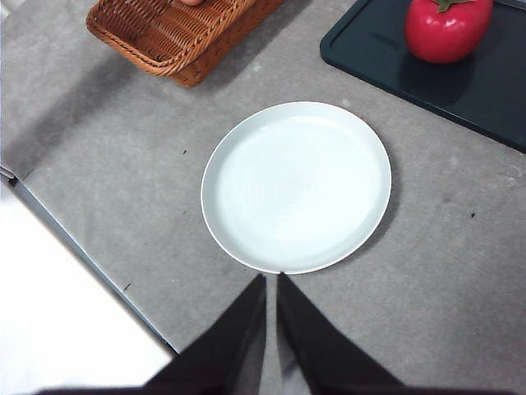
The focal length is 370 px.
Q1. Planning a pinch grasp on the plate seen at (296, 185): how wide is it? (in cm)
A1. I'd say 18.5cm.

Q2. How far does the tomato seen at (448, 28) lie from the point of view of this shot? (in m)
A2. About 0.340m.

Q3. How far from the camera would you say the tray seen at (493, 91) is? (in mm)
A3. Its depth is about 362mm.

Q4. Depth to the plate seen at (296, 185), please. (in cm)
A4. 37.2cm.

